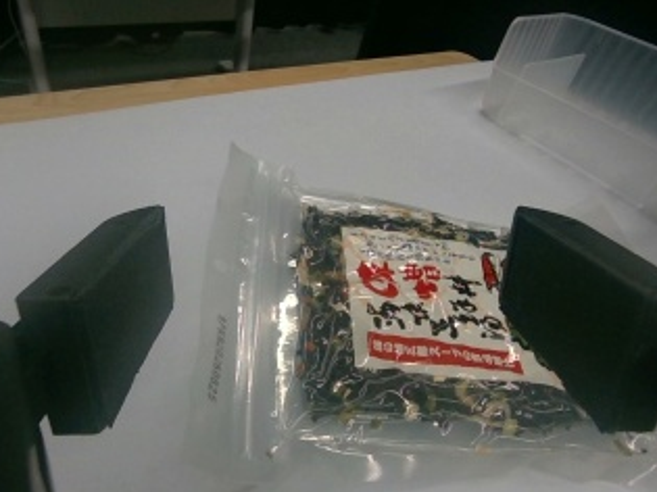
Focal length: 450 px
Question: I'm trying to figure out if pixel (441, 21) or pixel (330, 28) is closer to the camera. Which?
Answer: pixel (441, 21)

Question: Is pixel (451, 121) nearer to the point the photo was taken from than pixel (528, 430)? Reply YES or NO.
Answer: NO

Question: Does pixel (478, 46) appear closer to the camera than the white label in this picture? Reply YES or NO.
Answer: NO

